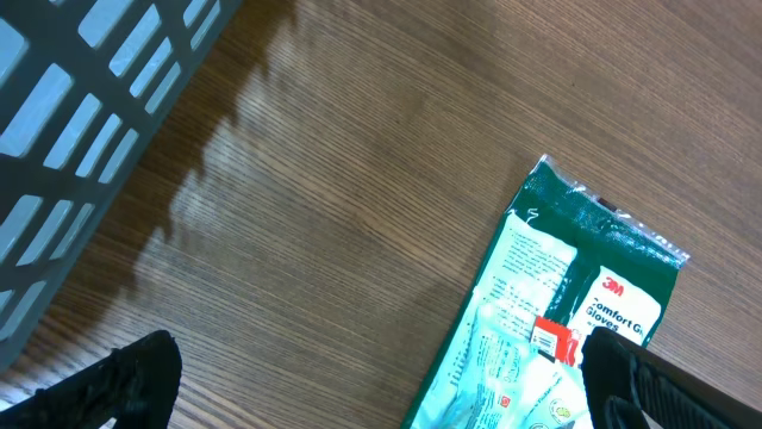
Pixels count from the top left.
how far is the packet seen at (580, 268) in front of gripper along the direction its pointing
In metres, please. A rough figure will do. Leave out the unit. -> 0.14
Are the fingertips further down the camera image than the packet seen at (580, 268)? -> yes
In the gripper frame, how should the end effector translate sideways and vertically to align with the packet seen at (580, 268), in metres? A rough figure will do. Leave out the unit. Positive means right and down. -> [+0.13, +0.07]
